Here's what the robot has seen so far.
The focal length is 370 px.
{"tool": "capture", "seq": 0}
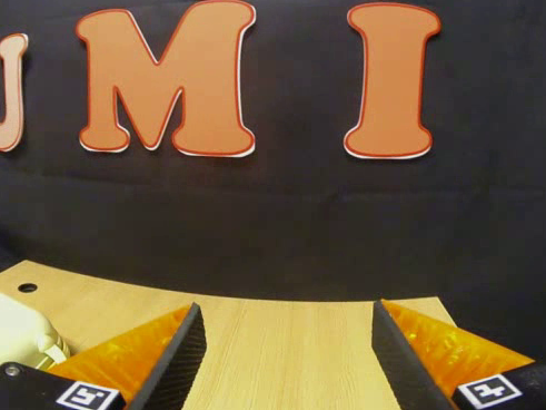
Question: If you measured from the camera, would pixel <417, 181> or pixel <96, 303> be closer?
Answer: pixel <417, 181>

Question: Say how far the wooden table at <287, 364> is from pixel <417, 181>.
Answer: 17.0 inches

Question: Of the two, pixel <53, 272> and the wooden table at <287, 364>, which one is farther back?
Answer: pixel <53, 272>

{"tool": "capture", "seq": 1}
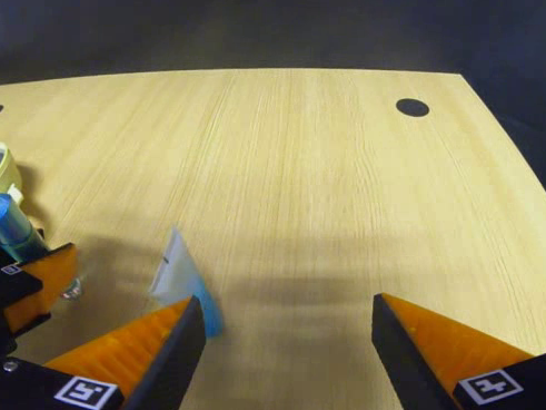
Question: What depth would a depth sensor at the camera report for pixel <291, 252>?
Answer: 13.3 inches

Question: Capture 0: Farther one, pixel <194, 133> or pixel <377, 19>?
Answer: pixel <194, 133>

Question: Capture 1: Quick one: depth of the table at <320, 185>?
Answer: 15.7 inches

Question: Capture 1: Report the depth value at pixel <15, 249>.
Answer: 8.7 inches

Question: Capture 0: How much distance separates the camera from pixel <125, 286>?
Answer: 32.2 inches

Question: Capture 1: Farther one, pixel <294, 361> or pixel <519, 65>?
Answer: pixel <519, 65>

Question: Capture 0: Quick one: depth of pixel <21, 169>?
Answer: 28.9 inches

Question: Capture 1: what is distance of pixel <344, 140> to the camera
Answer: 17.8 inches

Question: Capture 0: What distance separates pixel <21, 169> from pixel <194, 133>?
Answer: 19.9 inches

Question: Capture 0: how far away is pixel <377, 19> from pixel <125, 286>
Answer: 33.9 inches

